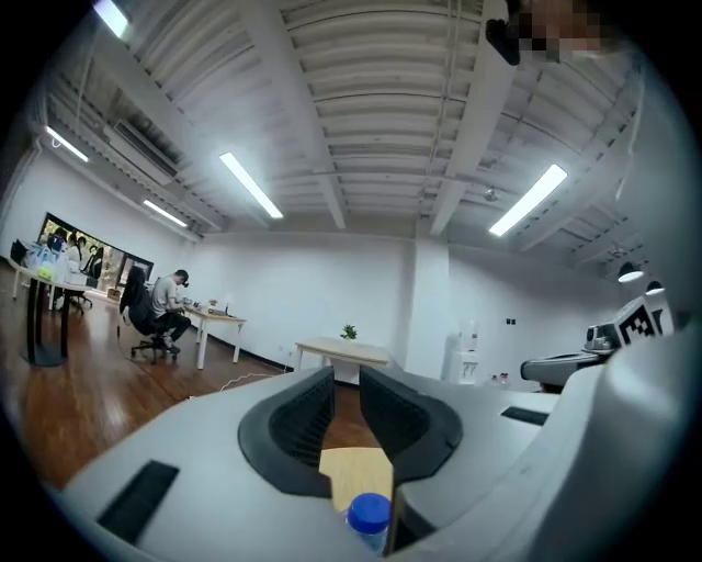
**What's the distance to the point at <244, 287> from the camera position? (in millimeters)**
3115 mm.

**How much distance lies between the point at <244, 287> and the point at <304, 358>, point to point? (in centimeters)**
191.1 cm.

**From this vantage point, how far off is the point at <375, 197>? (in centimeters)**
242.3 cm.

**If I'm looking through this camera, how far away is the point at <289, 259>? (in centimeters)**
307.8 cm.

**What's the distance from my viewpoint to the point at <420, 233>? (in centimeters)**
260.0 cm.

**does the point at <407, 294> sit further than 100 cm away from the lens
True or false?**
True.

